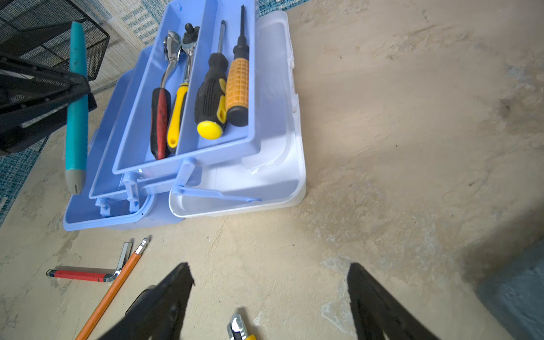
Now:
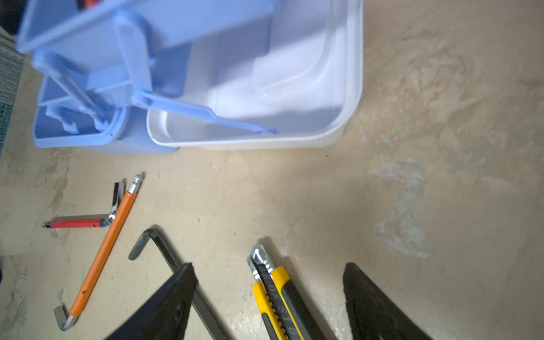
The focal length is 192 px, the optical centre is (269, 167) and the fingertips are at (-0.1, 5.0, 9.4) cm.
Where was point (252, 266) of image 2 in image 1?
[230, 333]
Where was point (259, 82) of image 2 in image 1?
[246, 166]
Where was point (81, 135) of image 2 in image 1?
[114, 216]
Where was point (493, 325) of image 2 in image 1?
out of view
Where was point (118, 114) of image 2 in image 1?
[148, 198]
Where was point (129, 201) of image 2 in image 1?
[134, 261]
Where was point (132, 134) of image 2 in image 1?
[154, 213]
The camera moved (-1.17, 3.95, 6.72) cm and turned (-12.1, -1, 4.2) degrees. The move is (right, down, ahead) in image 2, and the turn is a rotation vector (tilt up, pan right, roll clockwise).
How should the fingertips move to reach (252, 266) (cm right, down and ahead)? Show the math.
Same point in image 1: (230, 333)
Lens distortion: small
Without the rotation = (230, 333) rotated by (12.1, 1, -4.2) degrees = (248, 274)
Parallax in y = 274 − 266 = 8 px, too small to triangulate
Depth by eye ≈ 15.3 cm
Right of the camera ≈ -1.3 cm
Down from the camera ≈ 7.4 cm
From the fingertips = (right, down, depth) − fingertips = (-1.3, 7.4, 15.3) − (-0.1, 5.0, 9.4) = (-1.2, 2.4, 5.9) cm
Between the fingers? no
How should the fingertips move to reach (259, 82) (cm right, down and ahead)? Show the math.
Same point in image 1: (246, 166)
Lens distortion: small, but non-square pixels can throw off triangulation
Depth by eye ≈ 17.7 cm
Right of the camera ≈ -0.9 cm
Down from the camera ≈ -7.4 cm
From the fingertips = (right, down, depth) − fingertips = (-0.9, -7.4, 17.7) − (-0.1, 5.0, 9.4) = (-0.8, -12.4, 8.3) cm
Between the fingers? no
